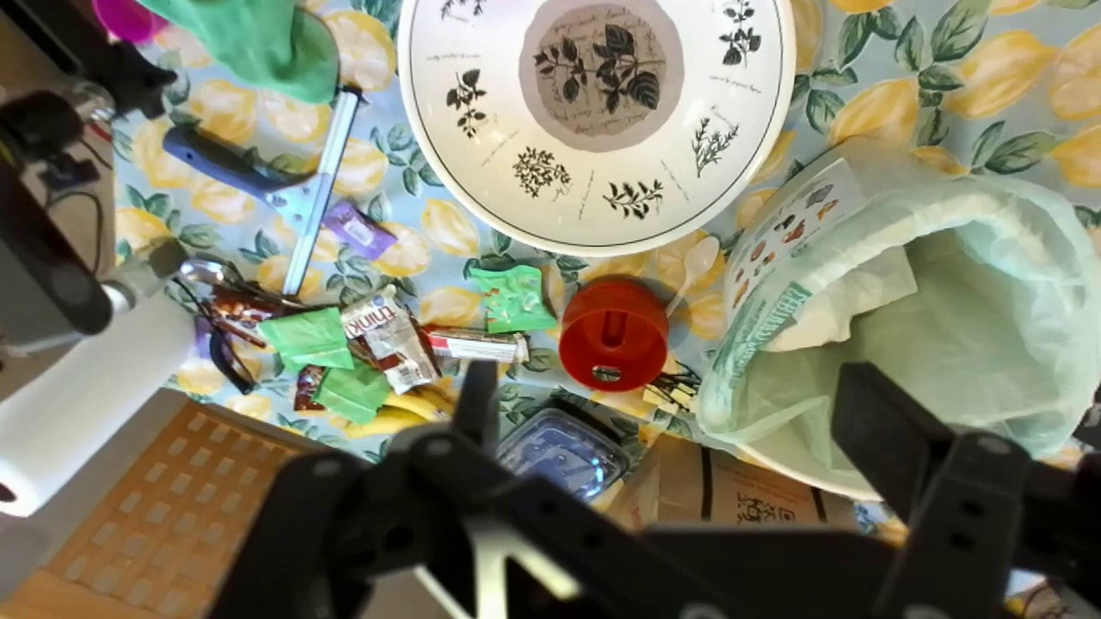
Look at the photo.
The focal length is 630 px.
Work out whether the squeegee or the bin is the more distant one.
The squeegee, it's more distant.
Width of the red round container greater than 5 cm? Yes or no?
Yes.
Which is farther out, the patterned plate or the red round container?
The red round container is further away.
